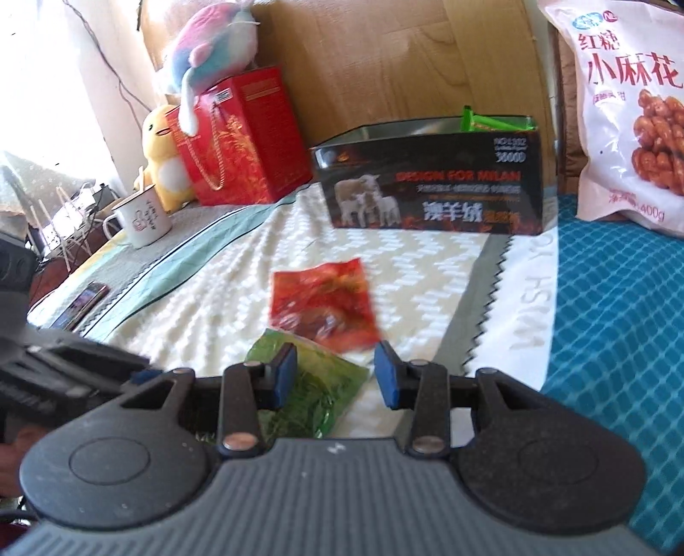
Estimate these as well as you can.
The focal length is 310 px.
What depth does the camera see the black tin box at (432, 184) at, in mm? Leave out the unit. 235
What's the depth of the red snack packet at (325, 300) in this frame, in mm? Leave out the unit. 201
need distance the white mug at (143, 218) to the green snack packet at (316, 385)
(in mm) Leave out the unit. 451
